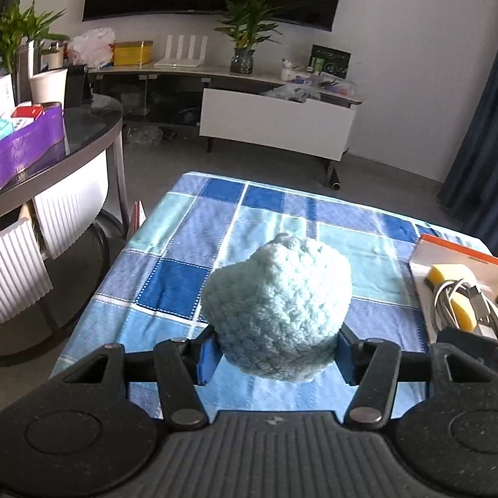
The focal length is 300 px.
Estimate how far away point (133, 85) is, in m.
1.128
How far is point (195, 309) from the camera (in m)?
0.266
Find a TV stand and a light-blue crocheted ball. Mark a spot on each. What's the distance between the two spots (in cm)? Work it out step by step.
TV stand: pixel (313, 127), depth ≈ 109.3 cm
Light-blue crocheted ball: pixel (277, 308), depth ≈ 10.8 cm
Offset in the image plane ≈ 53.9 cm
Depth offset = 109.3 - 10.8 = 98.5 cm
Total distance = sqrt(offset in the image plane^2 + depth offset^2) = sqrt(53.9^2 + 98.5^2) = 112.3 cm
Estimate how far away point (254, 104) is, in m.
1.037
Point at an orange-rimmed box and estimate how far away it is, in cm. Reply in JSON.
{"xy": [432, 250], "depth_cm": 36.4}
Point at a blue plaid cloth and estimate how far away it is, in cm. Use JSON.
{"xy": [210, 223], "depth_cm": 36.8}
